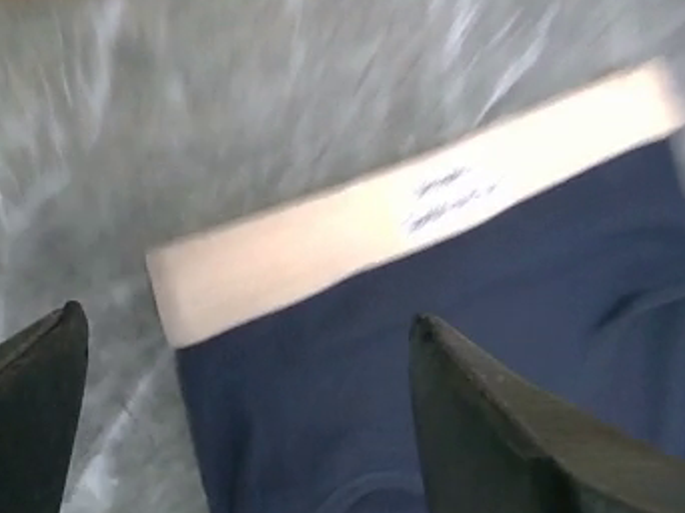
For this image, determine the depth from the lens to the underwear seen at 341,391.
31.6 centimeters

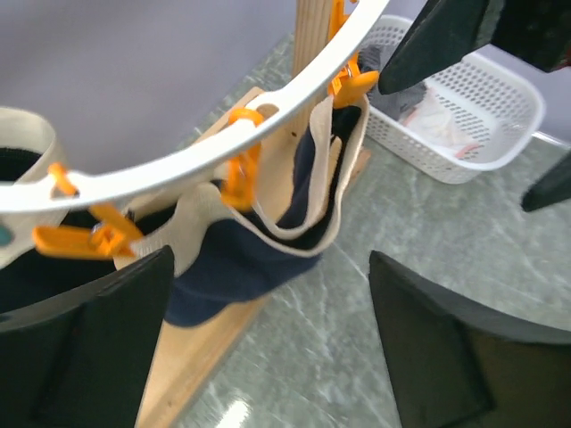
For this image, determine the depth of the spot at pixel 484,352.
6.3 centimeters

